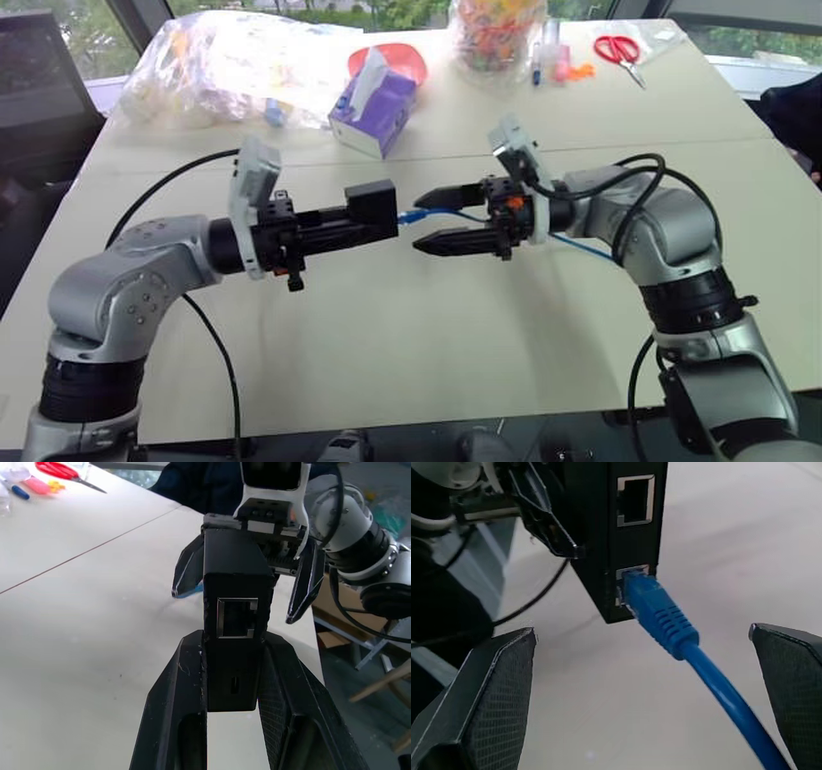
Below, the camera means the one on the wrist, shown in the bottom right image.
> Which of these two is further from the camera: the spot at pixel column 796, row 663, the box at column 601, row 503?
box at column 601, row 503
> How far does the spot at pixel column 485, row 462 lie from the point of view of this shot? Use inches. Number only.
6.8
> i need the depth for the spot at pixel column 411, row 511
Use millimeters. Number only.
263
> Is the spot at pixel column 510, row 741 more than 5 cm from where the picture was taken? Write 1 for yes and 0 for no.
1
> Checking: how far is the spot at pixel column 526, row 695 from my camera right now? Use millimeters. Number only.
88
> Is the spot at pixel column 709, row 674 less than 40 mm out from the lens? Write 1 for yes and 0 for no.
0
